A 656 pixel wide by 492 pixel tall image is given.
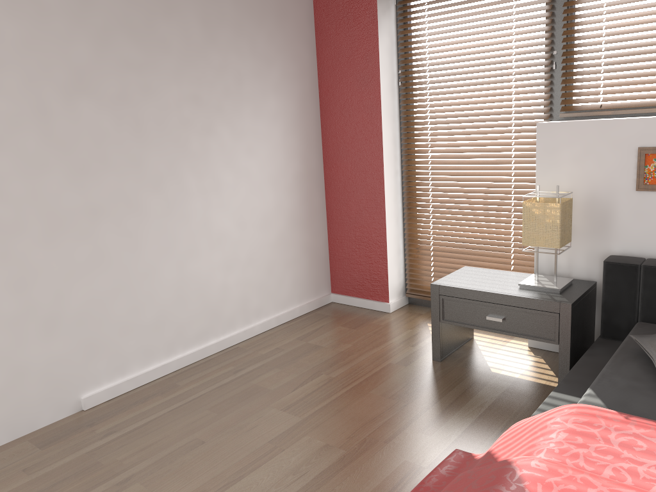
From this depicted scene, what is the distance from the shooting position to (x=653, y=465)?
1.49 meters

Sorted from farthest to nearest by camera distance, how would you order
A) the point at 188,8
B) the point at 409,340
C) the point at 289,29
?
the point at 289,29 > the point at 409,340 > the point at 188,8

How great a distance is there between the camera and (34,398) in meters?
2.53

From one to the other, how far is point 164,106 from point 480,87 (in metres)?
1.78

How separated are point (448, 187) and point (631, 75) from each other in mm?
1194

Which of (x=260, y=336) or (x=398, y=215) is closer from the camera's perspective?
(x=260, y=336)

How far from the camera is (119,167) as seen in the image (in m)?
2.75

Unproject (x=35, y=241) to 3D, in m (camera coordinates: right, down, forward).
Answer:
(-1.27, -0.02, 2.47)

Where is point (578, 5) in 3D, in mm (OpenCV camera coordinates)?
(1299, -1246, 2942)

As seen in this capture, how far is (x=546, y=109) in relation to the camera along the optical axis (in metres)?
3.09

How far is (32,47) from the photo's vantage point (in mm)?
2396

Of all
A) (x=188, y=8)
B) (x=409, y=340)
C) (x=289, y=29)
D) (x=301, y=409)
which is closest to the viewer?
(x=301, y=409)

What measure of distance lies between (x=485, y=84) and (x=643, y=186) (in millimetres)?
1068

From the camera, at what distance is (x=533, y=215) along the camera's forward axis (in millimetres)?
2668

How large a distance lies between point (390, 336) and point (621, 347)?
1377 millimetres

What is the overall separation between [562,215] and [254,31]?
6.62 ft

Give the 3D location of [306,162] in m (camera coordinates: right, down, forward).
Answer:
(-0.14, -0.56, 3.79)

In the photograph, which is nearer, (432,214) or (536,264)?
(536,264)

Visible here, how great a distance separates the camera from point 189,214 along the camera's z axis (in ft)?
10.2

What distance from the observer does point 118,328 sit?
9.26ft

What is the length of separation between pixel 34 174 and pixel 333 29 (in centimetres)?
208

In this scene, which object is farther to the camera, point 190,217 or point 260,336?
point 260,336

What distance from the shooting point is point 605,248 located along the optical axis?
2778 mm
